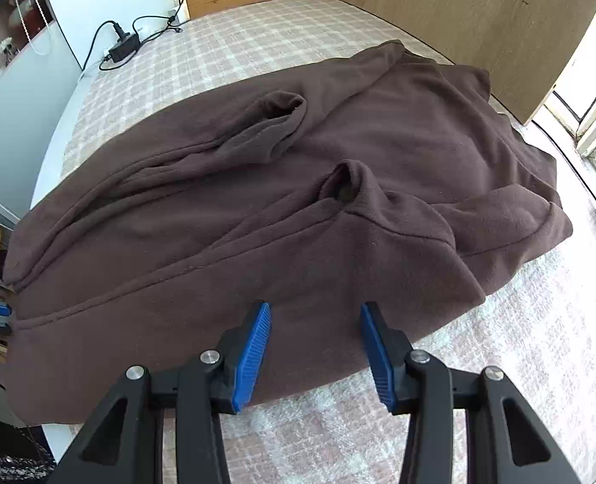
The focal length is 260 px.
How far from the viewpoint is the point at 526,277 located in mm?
128

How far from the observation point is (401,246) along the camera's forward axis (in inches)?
4.65

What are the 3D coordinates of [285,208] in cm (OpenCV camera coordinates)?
(-0.8, -2.0, 15.2)

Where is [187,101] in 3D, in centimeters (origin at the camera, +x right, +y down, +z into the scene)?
(-9.9, -12.3, 19.1)

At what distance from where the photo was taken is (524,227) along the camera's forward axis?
0.359 feet

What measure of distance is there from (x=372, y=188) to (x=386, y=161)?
0.048 meters

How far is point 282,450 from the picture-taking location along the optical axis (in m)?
0.106

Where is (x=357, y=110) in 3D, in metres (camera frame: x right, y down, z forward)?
(0.047, -0.107, 0.189)

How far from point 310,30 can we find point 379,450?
0.467m

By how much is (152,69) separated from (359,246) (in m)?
0.403

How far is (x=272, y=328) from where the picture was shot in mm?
122

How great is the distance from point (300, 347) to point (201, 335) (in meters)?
0.054

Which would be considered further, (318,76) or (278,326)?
(318,76)

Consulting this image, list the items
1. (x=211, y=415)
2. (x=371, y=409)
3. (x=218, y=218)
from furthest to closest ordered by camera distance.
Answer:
(x=218, y=218)
(x=371, y=409)
(x=211, y=415)

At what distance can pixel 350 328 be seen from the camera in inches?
4.62

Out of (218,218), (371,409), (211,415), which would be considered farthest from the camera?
(218,218)

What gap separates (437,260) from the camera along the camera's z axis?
0.370ft

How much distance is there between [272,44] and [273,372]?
1.194 ft

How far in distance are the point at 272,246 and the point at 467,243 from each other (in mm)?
106

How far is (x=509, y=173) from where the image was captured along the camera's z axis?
0.153 metres

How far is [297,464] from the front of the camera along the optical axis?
10.1 cm

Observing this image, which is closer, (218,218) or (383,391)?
(383,391)

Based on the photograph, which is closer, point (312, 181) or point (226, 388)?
point (226, 388)
